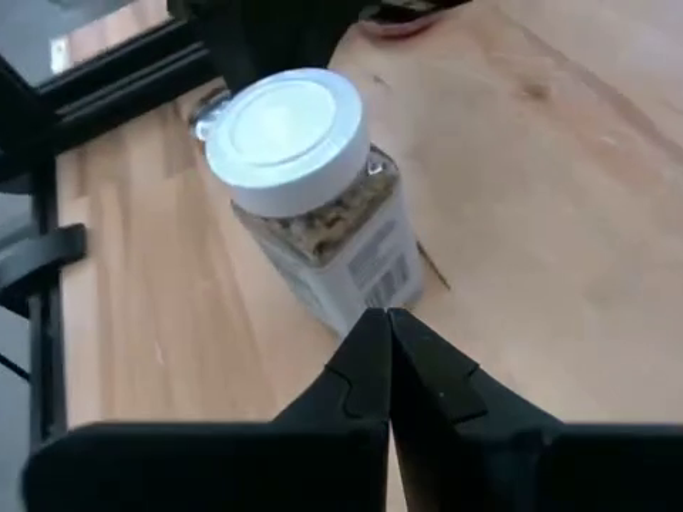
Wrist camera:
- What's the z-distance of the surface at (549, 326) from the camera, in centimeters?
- 18.2 cm
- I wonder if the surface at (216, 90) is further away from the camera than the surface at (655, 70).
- yes
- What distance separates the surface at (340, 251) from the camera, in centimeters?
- 13.8 cm
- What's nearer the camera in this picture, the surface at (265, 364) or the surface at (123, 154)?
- the surface at (265, 364)
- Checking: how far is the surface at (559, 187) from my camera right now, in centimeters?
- 21.5 cm
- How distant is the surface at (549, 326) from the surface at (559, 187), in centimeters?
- 7.1 cm
